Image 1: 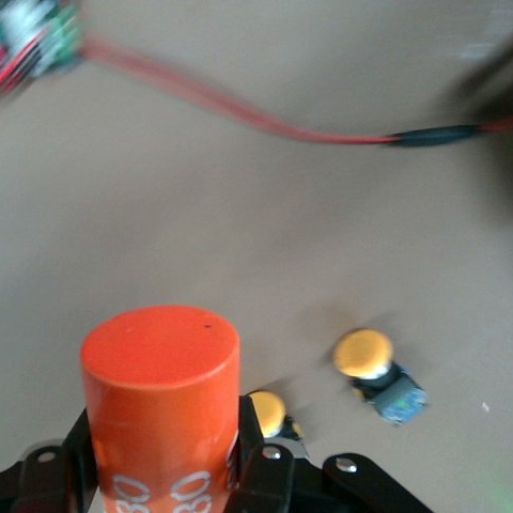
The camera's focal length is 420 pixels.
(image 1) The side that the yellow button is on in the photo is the right.
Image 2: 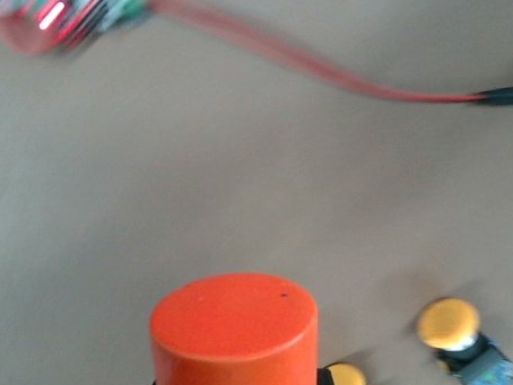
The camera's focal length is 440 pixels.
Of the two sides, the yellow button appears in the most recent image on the right.
